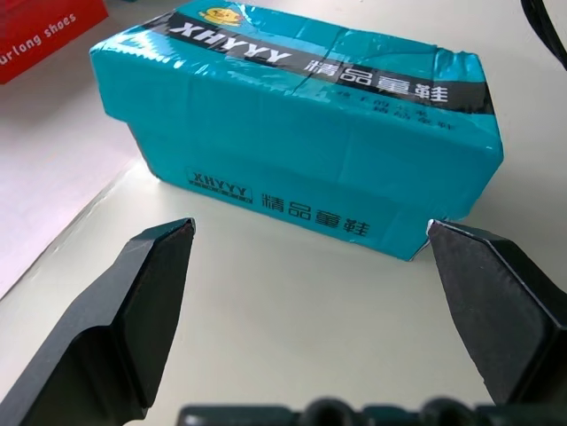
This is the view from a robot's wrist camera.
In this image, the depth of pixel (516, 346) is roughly 7 centimeters.
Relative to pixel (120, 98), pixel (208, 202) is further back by 6 centimeters.
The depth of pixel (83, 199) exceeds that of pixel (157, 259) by 22 centimeters.
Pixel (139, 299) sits 7 centimeters from the camera.
